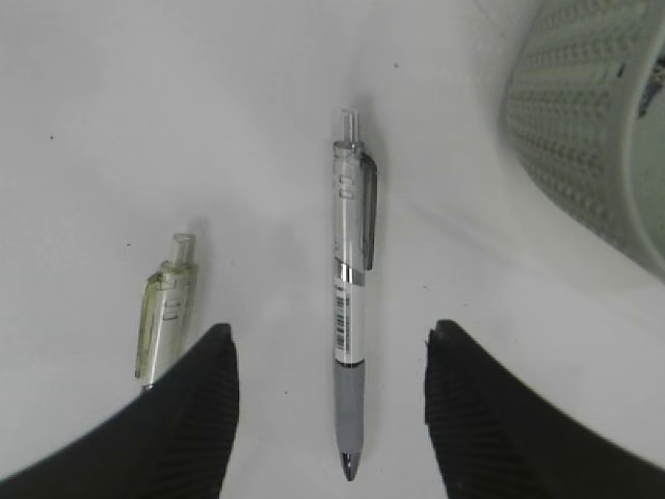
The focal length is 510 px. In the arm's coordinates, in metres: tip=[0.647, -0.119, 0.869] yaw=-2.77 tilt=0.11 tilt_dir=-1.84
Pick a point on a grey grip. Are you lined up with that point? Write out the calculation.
Grey grip: pixel (349, 406)
Where the gripper would land: (313, 231)
Gap right in the picture ≈ 0.012 m
Gap up in the picture ≈ -0.067 m
Picture right, in the arm's axes = (cos(yaw), sin(yaw)) = (cos(-2.77), sin(-2.77)) = (-0.932, -0.363)
Picture up, in the arm's axes = (-sin(yaw), cos(yaw)) = (0.363, -0.932)
Move = gap right · picture right + gap up · picture up = 0.012 · (-0.932, -0.363) + (-0.067) · (0.363, -0.932) = (-0.036, 0.058) m
Target = tip + move = (0.647, -0.119) + (-0.036, 0.058) = (0.611, -0.061) m
Length of the move = √((-0.036)² + 0.058²) = 0.068 m
Lined up (within 0.02 m)? 0.068 ≥ 0.02, so no
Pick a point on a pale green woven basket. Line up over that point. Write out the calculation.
Pale green woven basket: pixel (582, 125)
Where the gripper would land: (313, 231)
Gap right in the picture ≈ 0.054 m
Gap up in the picture ≈ 0.050 m
Picture right, in the arm's axes = (cos(yaw), sin(yaw)) = (cos(-2.77), sin(-2.77)) = (-0.932, -0.363)
Picture up, in the arm's axes = (-sin(yaw), cos(yaw)) = (0.363, -0.932)
Move = gap right · picture right + gap up · picture up = 0.054 · (-0.932, -0.363) + 0.050 · (0.363, -0.932) = (-0.032, -0.066) m
Target = tip + move = (0.647, -0.119) + (-0.032, -0.066) = (0.615, -0.185) m
Length of the move = √((-0.032)² + (-0.066)²) = 0.073 m
Lined up already (within 0.02 m)? 0.073 ≥ 0.02, so no
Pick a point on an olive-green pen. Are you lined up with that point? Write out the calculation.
Olive-green pen: pixel (164, 313)
Where the gripper would land: (313, 231)
Gap right in the picture ≈ -0.055 m
Gap up in the picture ≈ -0.025 m
Picture right, in the arm's axes = (cos(yaw), sin(yaw)) = (cos(-2.77), sin(-2.77)) = (-0.932, -0.363)
Picture up, in the arm's axes = (-sin(yaw), cos(yaw)) = (0.363, -0.932)
Move = gap right · picture right + gap up · picture up = -0.055 · (-0.932, -0.363) + (-0.025) · (0.363, -0.932) = (0.042, 0.043) m
Target = tip + move = (0.647, -0.119) + (0.042, 0.043) = (0.689, -0.076) m
Length of the move = √(0.042² + 0.043²) = 0.060 m
Lined up (within 0.02 m)? 0.060 ≥ 0.02, so no
